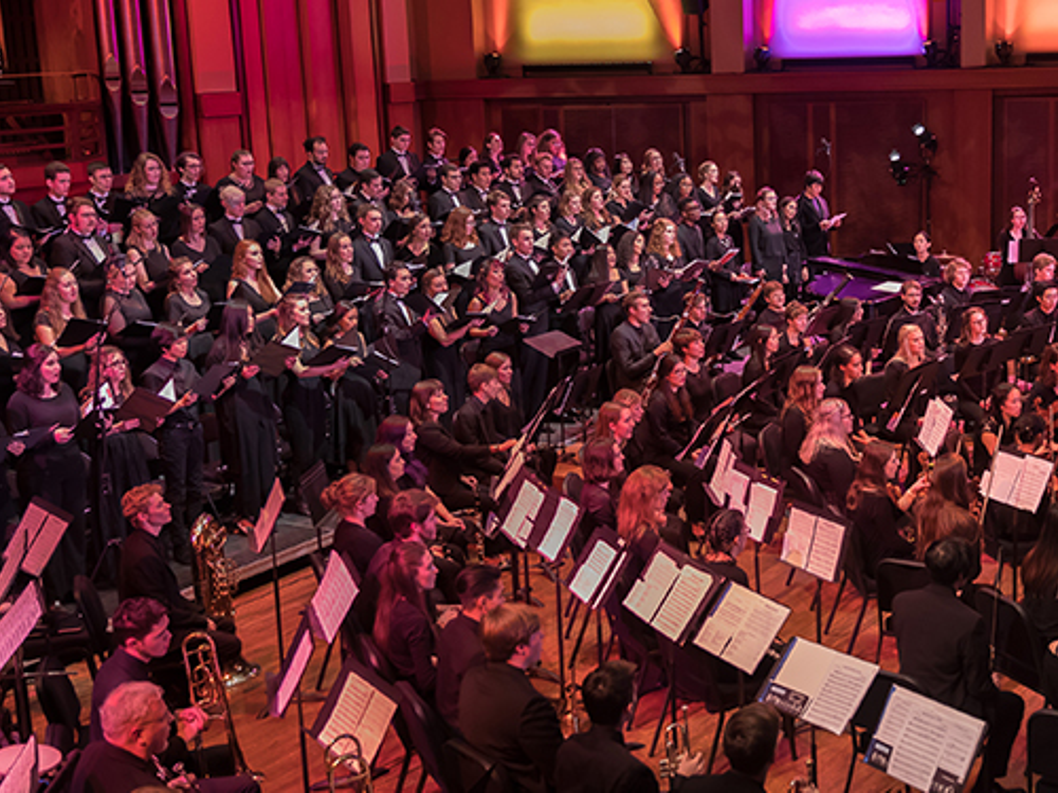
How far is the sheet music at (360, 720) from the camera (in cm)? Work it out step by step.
Edge pixels: (373, 675), (337, 752)
Real span ≈ 25.9 cm
Span in the image = sqrt((373 - 337)^2 + (752 - 675)^2) = 85 px
Focal length ≈ 1450 px
Depth = focal length * real span / span in the image = 1450 * 25.9 / 85 = 441.8 cm
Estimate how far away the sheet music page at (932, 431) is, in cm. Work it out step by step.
Edge pixels: (943, 400), (925, 452)
Real span ≈ 28.5 cm
Span in the image = sqrt((943 - 925)^2 + (452 - 400)^2) = 55 px
Depth = focal length * real span / span in the image = 1450 * 28.5 / 55 = 751.4 cm
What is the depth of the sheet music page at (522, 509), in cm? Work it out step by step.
Edge pixels: (535, 482), (511, 542)
Real span ≈ 28.1 cm
Span in the image = sqrt((535 - 511)^2 + (542 - 482)^2) = 65 px
Depth = focal length * real span / span in the image = 1450 * 28.1 / 65 = 626.8 cm
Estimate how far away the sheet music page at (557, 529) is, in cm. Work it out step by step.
Edge pixels: (572, 501), (544, 560)
Real span ≈ 27.6 cm
Span in the image = sqrt((572 - 544)^2 + (560 - 501)^2) = 65 px
Depth = focal length * real span / span in the image = 1450 * 27.6 / 65 = 615.7 cm
